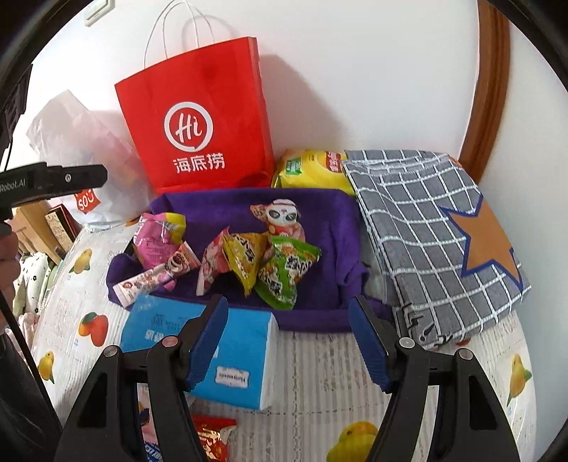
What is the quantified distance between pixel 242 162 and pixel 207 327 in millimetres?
283

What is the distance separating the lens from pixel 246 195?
0.34 metres

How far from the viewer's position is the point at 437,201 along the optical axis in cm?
30.4

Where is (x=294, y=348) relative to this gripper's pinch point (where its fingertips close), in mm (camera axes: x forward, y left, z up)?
(79, -5, -74)

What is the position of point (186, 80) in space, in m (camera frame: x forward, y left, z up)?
(0.209, 0.137, 0.216)

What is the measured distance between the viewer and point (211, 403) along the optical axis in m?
0.17

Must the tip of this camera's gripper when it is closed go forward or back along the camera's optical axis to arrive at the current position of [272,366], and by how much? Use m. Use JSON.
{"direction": "forward", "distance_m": 0.049}

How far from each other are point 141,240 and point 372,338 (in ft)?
0.96

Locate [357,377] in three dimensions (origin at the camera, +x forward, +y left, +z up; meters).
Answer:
(0.181, -0.069, -0.136)

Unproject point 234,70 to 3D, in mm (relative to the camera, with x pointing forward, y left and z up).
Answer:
(205, 67, 213)

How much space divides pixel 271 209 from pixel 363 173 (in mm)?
161

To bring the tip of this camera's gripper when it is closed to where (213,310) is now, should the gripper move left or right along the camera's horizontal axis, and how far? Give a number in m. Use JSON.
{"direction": "left", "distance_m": 0.036}

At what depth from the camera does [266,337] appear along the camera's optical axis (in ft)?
0.54

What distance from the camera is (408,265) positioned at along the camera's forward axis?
0.21m

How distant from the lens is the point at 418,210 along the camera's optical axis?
300 millimetres

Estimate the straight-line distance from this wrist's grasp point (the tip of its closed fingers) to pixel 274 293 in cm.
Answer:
9.8

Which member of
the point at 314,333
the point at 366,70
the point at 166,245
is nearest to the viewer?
the point at 314,333

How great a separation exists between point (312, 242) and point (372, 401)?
0.697ft

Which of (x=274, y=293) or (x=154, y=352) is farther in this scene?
(x=274, y=293)

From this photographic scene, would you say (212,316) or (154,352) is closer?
(154,352)

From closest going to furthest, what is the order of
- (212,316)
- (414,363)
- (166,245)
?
(414,363) < (212,316) < (166,245)

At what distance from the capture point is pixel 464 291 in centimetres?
20.5

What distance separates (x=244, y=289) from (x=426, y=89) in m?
0.48

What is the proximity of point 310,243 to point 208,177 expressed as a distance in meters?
0.20

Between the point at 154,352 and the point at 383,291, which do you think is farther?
the point at 383,291

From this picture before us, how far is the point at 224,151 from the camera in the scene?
0.30 metres

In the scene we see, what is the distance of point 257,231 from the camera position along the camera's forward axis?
0.32 m
